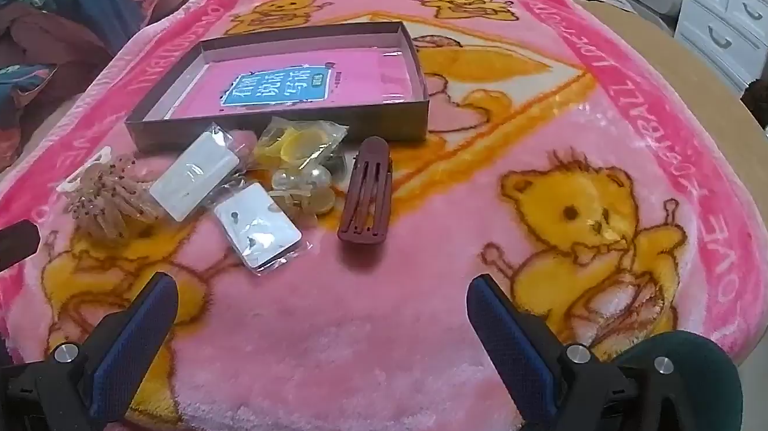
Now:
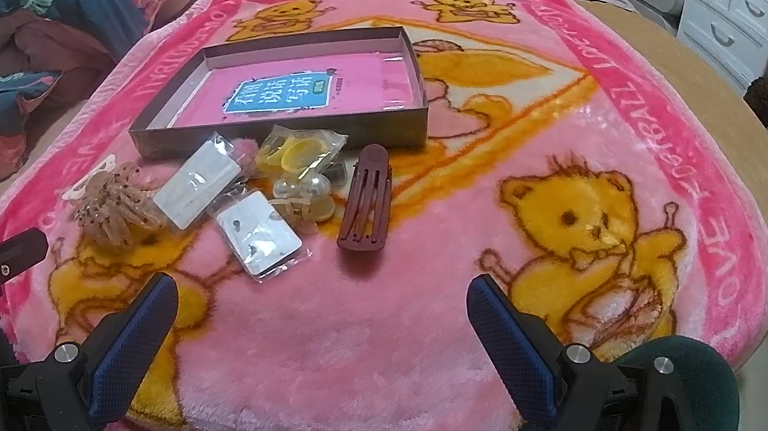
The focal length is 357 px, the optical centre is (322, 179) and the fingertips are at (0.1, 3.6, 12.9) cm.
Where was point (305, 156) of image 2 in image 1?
[304, 147]
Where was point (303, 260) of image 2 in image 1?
[303, 253]
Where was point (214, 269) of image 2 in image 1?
[211, 262]
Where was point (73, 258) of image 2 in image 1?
[67, 251]
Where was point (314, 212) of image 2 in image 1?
[314, 205]
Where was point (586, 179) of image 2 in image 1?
[586, 175]
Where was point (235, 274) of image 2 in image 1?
[233, 267]
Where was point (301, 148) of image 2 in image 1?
[301, 139]
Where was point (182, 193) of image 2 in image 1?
[179, 185]
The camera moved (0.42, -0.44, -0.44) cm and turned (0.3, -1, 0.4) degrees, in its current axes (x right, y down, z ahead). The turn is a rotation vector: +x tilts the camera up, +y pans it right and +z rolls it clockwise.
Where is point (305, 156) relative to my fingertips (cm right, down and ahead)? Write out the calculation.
Match in image 1: (304, 147)
Lens distortion: small
With the camera's turn undone = (304, 147) rotated by (-0.3, 1, -0.4) degrees = (310, 149)
Disparity in y = 149 − 156 = -7 px, too small to triangulate
Depth by eye ≈ 25.6 cm
Right of the camera = (x − centre x) × depth ÷ focal length = (305 − 322) × 25.6 ÷ 357 = -1.2 cm
Down from the camera = (y − centre y) × depth ÷ focal length = (156 − 179) × 25.6 ÷ 357 = -1.6 cm
Offset = (right, down, depth) − fingertips = (-1.2, -1.6, 25.6) − (0.1, 3.6, 12.9) = (-1.3, -5.2, 12.7) cm
Between the fingers? no
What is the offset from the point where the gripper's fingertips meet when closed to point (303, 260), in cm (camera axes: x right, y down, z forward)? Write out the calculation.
Match in image 1: (303, 253)
Lens distortion: small
With the camera's turn undone = (303, 253) rotated by (-0.3, 1, -0.4) degrees = (310, 255)
Disparity in x = 310 − 303 = 7 px, too small to triangulate
Depth by eye ≈ 23.7 cm
Right of the camera = (x − centre x) × depth ÷ focal length = (303 − 322) × 23.7 ÷ 357 = -1.3 cm
Down from the camera = (y − centre y) × depth ÷ focal length = (260 − 179) × 23.7 ÷ 357 = 5.4 cm
Offset = (right, down, depth) − fingertips = (-1.3, 5.4, 23.7) − (0.1, 3.6, 12.9) = (-1.4, 1.8, 10.8) cm
Between the fingers? no
